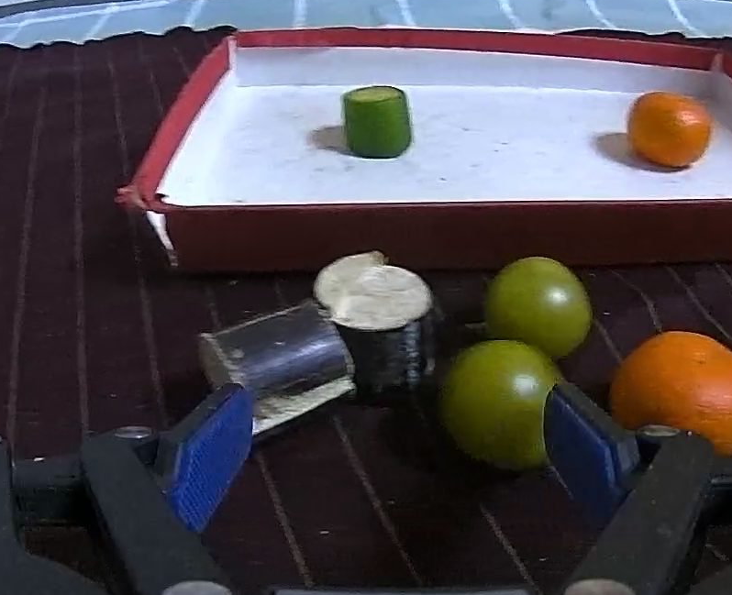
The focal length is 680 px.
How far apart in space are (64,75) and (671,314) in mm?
406

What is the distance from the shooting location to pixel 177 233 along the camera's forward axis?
9.18 inches

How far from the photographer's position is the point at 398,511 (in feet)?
0.575

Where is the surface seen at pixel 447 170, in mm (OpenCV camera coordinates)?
(38, -59, 314)

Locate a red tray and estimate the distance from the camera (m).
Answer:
(526, 230), 0.239 m

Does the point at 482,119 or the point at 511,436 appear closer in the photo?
the point at 511,436

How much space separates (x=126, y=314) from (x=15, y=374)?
47 mm

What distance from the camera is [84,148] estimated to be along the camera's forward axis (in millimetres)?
340

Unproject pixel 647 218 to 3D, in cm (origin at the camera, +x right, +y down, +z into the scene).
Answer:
(10.4, -2.8, 23.8)

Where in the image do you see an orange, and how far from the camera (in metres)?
(669, 129), 0.302 metres

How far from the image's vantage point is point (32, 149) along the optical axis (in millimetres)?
342

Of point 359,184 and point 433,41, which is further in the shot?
point 433,41

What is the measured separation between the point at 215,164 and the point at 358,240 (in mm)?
112

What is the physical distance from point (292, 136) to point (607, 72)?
20.3cm

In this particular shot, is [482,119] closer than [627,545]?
No

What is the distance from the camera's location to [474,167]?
0.316 m

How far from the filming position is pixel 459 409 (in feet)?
0.571

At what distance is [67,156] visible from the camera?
0.336 metres

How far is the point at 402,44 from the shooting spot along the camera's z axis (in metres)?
0.383
